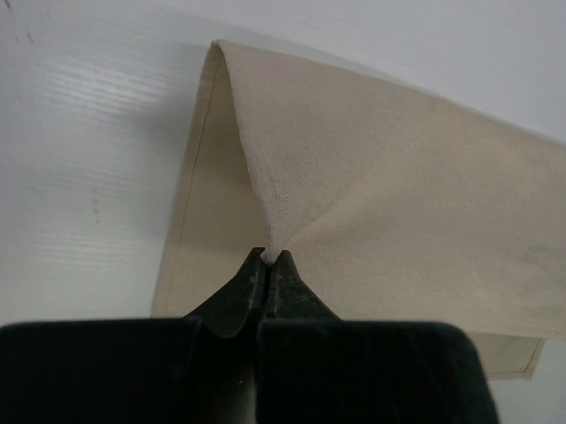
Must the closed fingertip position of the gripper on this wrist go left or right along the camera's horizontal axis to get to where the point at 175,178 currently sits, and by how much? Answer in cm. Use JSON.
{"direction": "left", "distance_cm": 7.6}

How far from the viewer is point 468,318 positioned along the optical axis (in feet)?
1.062

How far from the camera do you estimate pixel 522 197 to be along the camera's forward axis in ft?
1.110

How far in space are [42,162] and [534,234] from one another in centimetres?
43.4

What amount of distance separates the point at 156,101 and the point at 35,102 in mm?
74

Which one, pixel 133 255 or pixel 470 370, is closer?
pixel 470 370

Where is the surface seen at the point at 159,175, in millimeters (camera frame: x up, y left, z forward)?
(31, 93, 254)

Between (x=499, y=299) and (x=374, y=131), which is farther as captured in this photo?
(x=499, y=299)

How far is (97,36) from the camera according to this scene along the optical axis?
0.722 ft

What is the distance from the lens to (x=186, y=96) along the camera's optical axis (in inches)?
9.68

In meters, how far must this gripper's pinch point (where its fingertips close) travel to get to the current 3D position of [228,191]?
0.124

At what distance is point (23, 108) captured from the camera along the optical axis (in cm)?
21.8

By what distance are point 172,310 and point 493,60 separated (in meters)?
0.363

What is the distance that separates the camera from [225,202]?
0.265 metres

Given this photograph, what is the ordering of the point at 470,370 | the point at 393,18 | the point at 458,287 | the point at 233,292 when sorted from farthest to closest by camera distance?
the point at 458,287 > the point at 393,18 > the point at 233,292 > the point at 470,370

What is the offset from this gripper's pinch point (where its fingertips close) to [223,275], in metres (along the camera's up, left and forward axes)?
(-0.031, 0.045, 0.133)

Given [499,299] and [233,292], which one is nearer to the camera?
[233,292]

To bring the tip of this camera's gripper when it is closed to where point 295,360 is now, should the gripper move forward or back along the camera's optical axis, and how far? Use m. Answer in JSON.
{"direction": "back", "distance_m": 0.118}

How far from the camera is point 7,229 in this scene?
0.764 ft

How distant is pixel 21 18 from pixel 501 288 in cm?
43.7

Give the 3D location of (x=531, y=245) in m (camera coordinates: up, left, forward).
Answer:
(-0.028, -0.248, 0.346)

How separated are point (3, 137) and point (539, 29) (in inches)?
17.73

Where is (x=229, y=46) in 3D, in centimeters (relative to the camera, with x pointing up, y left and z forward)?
(11.9, 3.9, 24.0)

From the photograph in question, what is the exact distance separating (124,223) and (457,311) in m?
0.297

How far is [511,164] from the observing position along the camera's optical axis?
0.332m

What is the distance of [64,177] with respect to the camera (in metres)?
0.235

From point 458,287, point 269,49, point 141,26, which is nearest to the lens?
point 141,26
